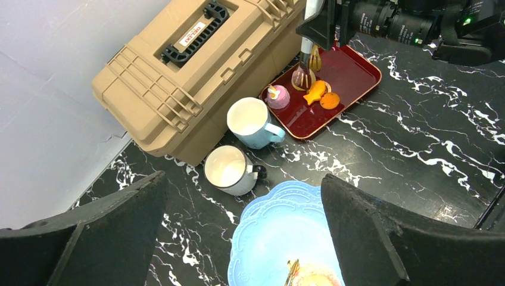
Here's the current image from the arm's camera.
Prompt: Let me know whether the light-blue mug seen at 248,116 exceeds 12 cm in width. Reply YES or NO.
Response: NO

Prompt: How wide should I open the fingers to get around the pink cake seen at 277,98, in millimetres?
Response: 53 mm

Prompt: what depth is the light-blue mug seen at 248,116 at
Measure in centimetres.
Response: 50.5 cm

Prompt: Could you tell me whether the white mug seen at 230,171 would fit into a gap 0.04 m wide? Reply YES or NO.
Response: NO

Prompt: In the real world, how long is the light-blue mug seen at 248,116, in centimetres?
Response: 10.8 cm

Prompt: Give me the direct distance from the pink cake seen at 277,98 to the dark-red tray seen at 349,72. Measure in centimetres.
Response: 17.8 cm

